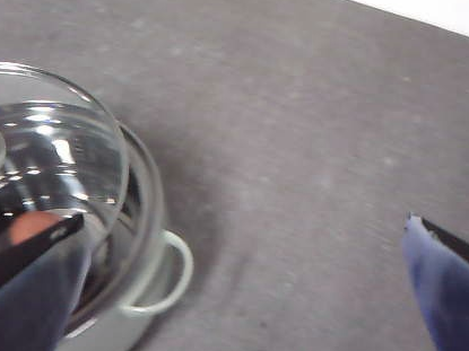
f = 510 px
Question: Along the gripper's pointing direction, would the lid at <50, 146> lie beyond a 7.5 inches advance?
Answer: yes

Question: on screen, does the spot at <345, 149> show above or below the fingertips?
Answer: above

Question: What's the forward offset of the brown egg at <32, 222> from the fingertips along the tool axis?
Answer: approx. 11 inches

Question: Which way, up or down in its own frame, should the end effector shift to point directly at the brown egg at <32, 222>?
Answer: down

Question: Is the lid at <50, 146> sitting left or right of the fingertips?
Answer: left

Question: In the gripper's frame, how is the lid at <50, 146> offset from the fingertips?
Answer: 7 inches left, 5 inches down, 13 inches forward

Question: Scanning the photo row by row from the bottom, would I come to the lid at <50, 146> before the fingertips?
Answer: no

